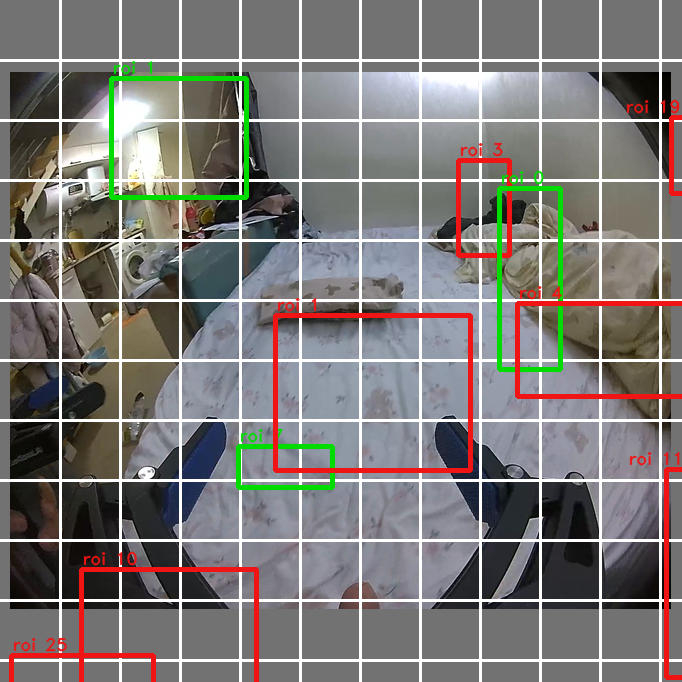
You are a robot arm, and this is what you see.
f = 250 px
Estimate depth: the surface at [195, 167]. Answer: 126.9 cm
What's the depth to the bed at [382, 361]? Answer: 49.2 cm
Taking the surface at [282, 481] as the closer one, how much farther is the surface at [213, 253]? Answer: 36.8 cm
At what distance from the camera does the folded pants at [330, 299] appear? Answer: 59.1 cm
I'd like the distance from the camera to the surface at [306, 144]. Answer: 122.2 cm
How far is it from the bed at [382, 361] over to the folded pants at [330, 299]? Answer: 19.9 cm
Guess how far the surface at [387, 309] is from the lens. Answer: 58.6 cm
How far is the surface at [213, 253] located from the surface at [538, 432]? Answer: 89.6 cm
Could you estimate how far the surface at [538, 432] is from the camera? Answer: 28.7 cm
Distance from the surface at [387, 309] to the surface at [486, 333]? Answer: 24.8 cm
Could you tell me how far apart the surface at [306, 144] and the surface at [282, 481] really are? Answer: 172.4 cm
